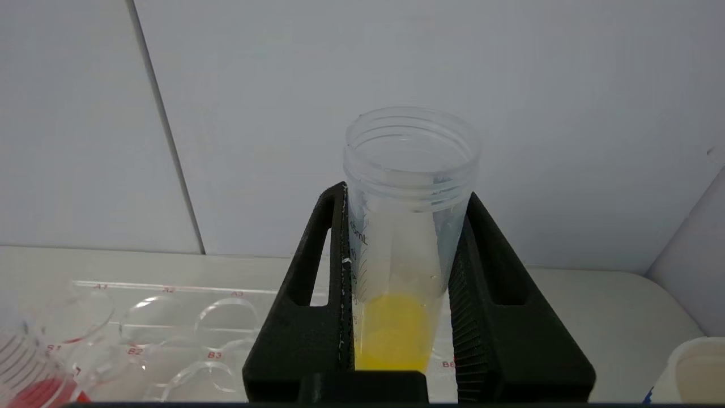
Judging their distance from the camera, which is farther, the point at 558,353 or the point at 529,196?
the point at 529,196

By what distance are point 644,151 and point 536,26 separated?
12.8 centimetres

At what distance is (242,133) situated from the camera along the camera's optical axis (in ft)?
0.83

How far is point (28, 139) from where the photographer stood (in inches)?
10.13

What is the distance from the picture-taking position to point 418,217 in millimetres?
98

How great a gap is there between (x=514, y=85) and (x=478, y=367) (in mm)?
203

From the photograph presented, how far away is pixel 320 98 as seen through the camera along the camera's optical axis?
9.39 inches

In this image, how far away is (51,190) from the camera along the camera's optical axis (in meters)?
0.28

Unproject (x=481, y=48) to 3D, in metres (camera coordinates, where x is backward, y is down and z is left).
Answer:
(-0.220, -0.096, -0.069)

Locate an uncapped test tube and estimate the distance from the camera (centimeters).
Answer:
[405, 237], 10.1 centimeters

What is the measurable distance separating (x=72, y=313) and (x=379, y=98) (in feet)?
0.69

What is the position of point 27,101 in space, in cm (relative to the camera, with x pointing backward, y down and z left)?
(-24.0, -7.0, 22.2)

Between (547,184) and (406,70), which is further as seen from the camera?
(547,184)

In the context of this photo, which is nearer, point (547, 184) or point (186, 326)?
point (186, 326)

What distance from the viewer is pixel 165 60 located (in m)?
0.22

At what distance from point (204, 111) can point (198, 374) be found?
6.38 inches

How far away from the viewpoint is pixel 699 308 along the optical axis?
28.6cm

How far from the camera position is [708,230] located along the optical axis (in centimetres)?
27.9
